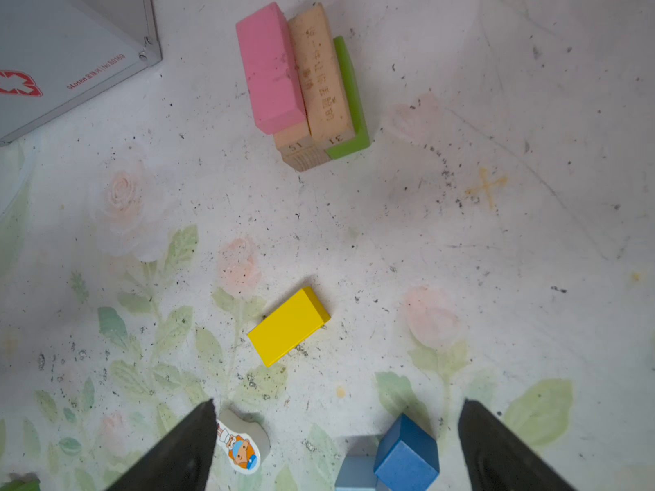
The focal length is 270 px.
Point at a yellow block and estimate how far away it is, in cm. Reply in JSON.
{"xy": [301, 316], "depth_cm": 20.4}
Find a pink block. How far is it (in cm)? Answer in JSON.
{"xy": [262, 29], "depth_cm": 16.1}
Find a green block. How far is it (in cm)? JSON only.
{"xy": [355, 142], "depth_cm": 19.0}
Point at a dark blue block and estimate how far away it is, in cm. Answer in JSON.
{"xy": [407, 454], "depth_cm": 17.0}
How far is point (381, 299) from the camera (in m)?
0.20
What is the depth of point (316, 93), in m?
0.17
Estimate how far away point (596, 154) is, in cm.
16.4
